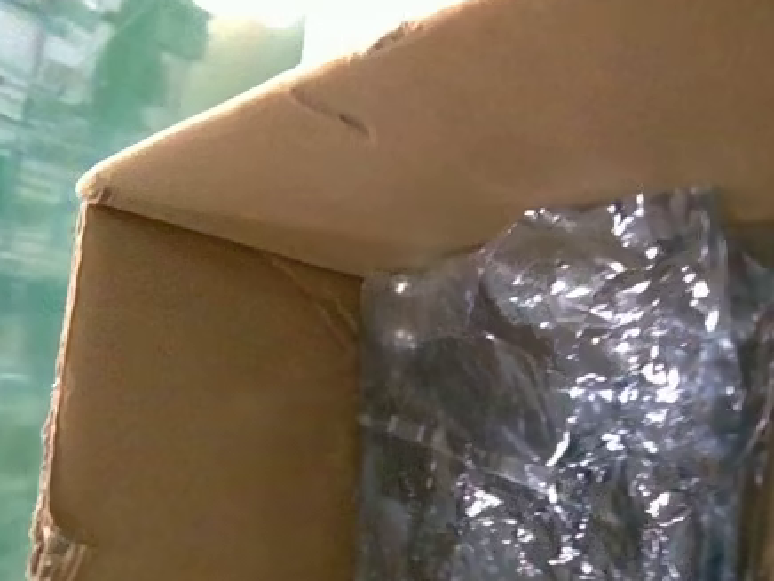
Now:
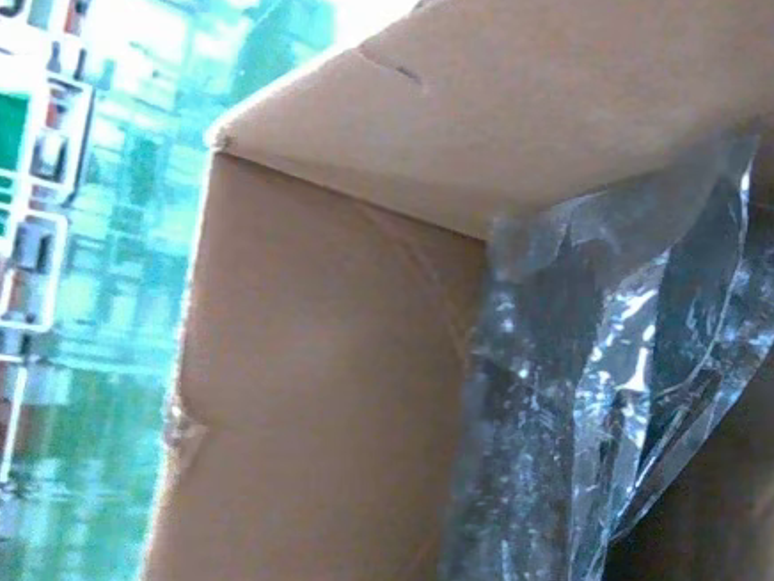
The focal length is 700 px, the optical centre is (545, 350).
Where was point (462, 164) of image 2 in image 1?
[402, 218]
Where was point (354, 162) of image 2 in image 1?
[268, 215]
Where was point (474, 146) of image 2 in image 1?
[421, 200]
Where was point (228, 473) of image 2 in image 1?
out of view
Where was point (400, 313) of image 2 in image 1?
[322, 382]
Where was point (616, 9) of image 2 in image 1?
[633, 58]
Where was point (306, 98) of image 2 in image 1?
[213, 146]
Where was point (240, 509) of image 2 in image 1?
out of view
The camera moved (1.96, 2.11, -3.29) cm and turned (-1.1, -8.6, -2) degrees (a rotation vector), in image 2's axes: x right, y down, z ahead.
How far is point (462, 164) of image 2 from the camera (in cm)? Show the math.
In image 1: (402, 218)
Lens distortion: small
Corrected for the turn = (402, 218) rotated by (1.1, 8.6, 2) degrees = (513, 204)
Shift in x = 513 - 462 = 51 px
Pixels from centre = 513 - 545 = -32 px
Depth = (focal length * move right - pixels from centre * move ahead) / shift = (700 * 1.96 - (-32) * (-3.29)) / 51 = (1372 - 105.28) / 51 = 1266.72 / 51 = 24.8 cm
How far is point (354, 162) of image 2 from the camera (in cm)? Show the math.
In image 1: (268, 215)
Lens distortion: small
Corrected for the turn = (268, 215) rotated by (1.1, 8.6, 2) degrees = (387, 200)
Shift in y = 200 - 162 = 38 px
Pixels from centre = 200 - 350 = -150 px
Depth = (focal length * move down - pixels from centre * move ahead) / shift = (700 * 2.11 - (-150) * (-3.29)) / 38 = (1477 - 493.5) / 38 = 983.5 / 38 = 25.9 cm
